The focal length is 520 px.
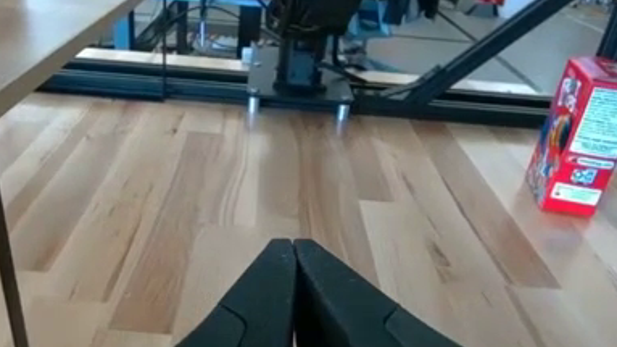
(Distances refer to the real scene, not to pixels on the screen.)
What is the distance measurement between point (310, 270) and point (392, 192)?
404mm

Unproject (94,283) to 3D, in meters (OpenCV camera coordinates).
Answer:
(-0.140, 0.072, 0.328)

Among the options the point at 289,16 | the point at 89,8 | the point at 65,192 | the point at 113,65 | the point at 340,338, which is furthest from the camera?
the point at 113,65

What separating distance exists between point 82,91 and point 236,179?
0.271m

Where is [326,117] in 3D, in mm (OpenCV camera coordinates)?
(20, -68, 635)

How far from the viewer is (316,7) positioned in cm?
57.5

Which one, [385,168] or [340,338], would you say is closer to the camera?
[340,338]

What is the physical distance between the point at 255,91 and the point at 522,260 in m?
0.343

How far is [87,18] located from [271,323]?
334 millimetres

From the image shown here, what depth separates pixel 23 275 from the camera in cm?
32.4

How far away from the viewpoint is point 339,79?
667mm

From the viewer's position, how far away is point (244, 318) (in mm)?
69

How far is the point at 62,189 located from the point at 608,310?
0.421 m

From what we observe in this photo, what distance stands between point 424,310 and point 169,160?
271 mm

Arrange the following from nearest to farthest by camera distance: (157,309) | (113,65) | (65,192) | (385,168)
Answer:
(157,309) < (65,192) < (385,168) < (113,65)

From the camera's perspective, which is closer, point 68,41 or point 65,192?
point 68,41

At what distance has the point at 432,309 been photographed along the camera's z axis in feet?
1.159

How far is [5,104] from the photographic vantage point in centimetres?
22.1

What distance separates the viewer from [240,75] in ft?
2.224

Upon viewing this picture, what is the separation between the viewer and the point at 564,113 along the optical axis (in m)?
0.479

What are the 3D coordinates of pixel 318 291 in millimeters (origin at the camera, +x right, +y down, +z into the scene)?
(1, 18, 81)

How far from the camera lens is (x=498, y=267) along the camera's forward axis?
1.335 ft

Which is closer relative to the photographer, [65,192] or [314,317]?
[314,317]
